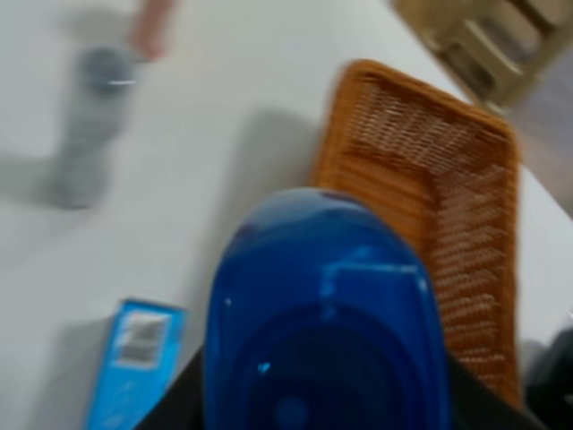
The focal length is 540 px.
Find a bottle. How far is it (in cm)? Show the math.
Pixel: (104, 73)
Endpoints: (68, 122), (117, 135)
Span in pixels = sqrt((117 - 68)**2 + (135 - 122)**2) = 51 px
Physical span ~ 3.1 cm
Depth = focal length * physical span / span in pixels = 540 * 3.1 / 51 = 32.8 cm
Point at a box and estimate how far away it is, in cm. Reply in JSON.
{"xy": [144, 342], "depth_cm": 35.7}
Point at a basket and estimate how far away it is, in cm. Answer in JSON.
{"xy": [418, 154], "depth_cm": 55.0}
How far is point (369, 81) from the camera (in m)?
0.483
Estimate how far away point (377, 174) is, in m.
0.545
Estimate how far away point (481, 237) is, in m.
0.483
